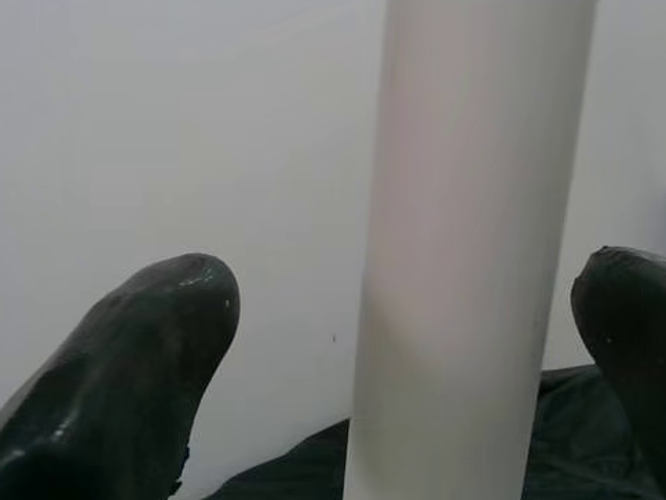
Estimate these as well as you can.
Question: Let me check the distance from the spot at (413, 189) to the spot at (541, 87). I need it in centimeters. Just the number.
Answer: 2.6

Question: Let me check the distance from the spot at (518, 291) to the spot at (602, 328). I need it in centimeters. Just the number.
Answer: 1.4

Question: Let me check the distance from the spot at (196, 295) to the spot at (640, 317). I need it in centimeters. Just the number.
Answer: 6.6

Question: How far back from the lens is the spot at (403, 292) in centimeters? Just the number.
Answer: 9.6

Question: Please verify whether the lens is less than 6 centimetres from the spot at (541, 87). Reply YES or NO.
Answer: NO

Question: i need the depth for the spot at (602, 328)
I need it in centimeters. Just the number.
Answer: 8.7

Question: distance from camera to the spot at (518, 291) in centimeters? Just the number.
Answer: 9.5

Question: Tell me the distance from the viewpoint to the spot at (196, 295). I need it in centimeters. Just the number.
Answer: 8.6

